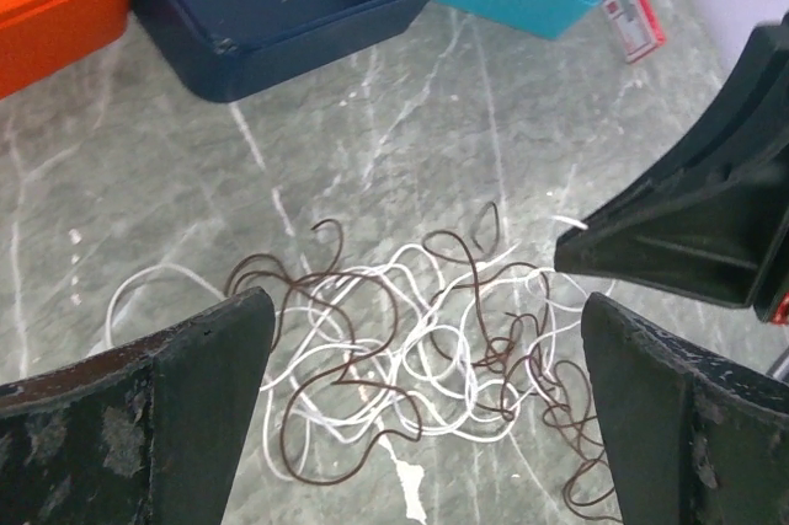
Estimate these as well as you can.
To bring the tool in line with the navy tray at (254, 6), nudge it left.
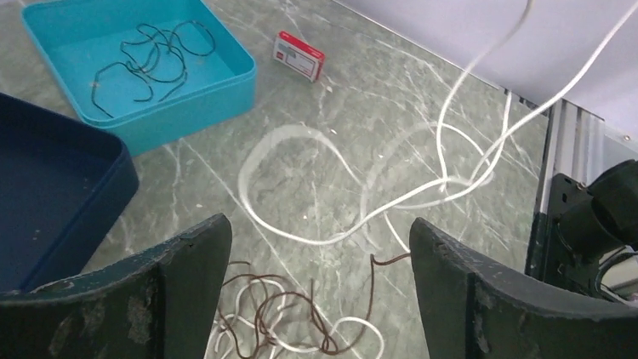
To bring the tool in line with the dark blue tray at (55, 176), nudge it left.
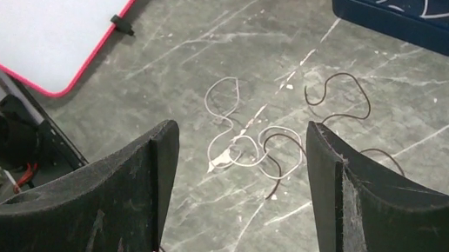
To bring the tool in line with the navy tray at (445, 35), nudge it right.
